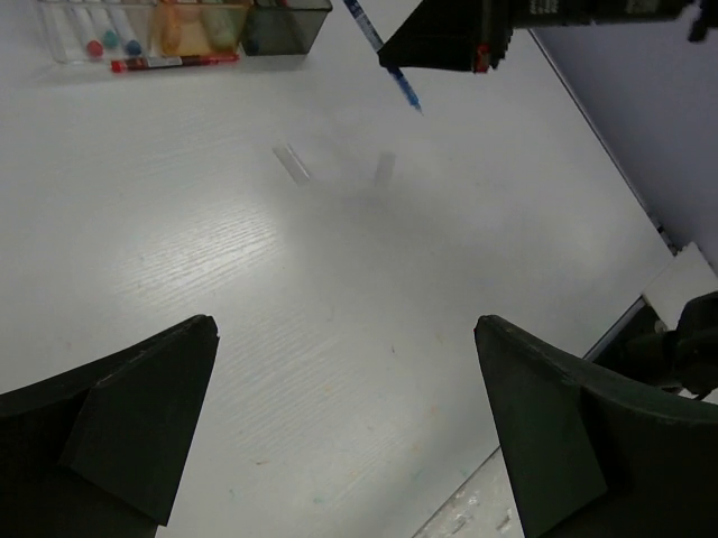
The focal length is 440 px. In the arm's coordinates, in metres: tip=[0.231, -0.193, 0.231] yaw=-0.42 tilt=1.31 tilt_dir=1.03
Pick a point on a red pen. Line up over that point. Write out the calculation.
Red pen: at (136, 64)
Where the gripper would land: (233, 396)
Error right in the image ≈ -0.117 m
Error up in the image ≈ 0.280 m
Image right, in the arm's axes = (cos(yaw), sin(yaw)) = (cos(-0.42), sin(-0.42)) = (0.913, -0.408)
Image up, in the arm's axes = (-sin(yaw), cos(yaw)) = (0.408, 0.913)
Move = error right × image right + error up × image up = -0.117 × (0.913, -0.408) + 0.280 × (0.408, 0.913) = (0.007, 0.303) m
Goal = tip + move = (0.231, -0.193) + (0.007, 0.303) = (0.238, 0.110) m
Distance to move = √(0.007² + 0.303²) = 0.303 m
Lined up already (within 0.02 m)? 0.303 ≥ 0.02, so no
